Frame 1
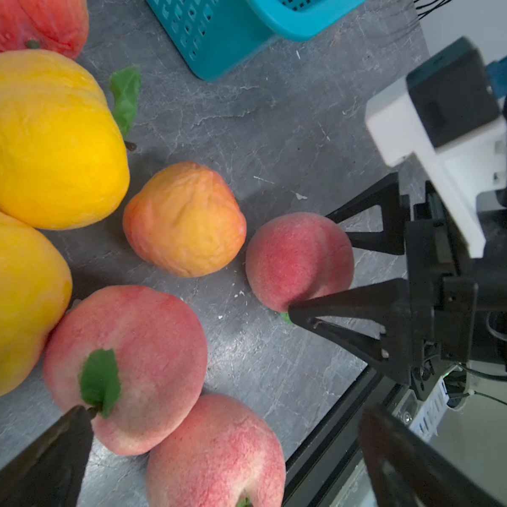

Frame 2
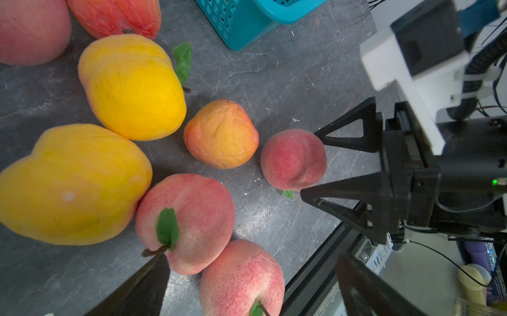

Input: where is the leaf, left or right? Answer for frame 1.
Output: Left
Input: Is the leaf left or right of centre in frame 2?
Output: Left
